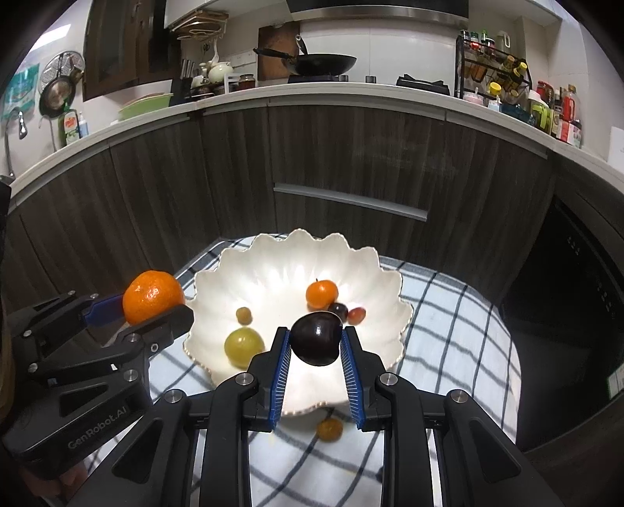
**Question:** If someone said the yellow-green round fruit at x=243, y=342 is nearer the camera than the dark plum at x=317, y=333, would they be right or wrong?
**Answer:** wrong

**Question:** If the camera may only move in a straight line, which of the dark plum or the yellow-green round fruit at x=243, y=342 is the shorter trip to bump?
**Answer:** the dark plum

